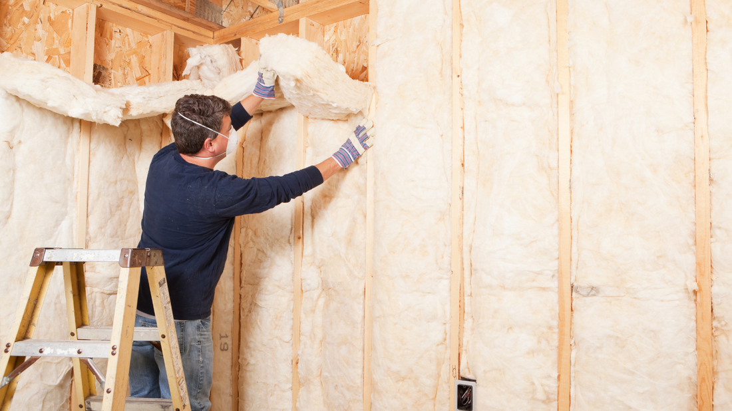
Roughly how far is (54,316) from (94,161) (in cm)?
83

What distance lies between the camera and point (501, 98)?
6.24 feet

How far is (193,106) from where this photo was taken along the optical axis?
196 centimetres

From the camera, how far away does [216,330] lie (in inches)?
110

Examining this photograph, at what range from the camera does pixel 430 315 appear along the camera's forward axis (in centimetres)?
201

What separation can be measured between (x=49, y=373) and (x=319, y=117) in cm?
185

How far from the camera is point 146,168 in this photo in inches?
106

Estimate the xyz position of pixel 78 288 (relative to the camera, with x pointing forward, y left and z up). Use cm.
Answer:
(180, 115, -33)

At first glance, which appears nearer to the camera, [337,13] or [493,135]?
[493,135]

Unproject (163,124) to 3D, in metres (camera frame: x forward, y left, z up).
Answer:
(2.77, 1.25, 0.50)

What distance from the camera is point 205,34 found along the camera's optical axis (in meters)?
3.11

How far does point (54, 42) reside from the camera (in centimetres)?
256

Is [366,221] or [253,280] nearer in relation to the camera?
[366,221]

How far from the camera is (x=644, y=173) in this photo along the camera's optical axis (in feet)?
5.49

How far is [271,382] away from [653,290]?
200 cm

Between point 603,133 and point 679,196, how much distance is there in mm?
348

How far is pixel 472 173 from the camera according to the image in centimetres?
197

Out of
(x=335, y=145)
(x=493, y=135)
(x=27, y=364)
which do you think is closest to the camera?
(x=27, y=364)

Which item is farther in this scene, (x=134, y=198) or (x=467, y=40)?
(x=134, y=198)

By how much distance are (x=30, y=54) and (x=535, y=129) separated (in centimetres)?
267

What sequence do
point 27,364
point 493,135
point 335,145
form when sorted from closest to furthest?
point 27,364
point 493,135
point 335,145

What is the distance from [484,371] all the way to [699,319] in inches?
31.6

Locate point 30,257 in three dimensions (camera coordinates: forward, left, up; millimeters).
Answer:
(2160, 1613, -251)
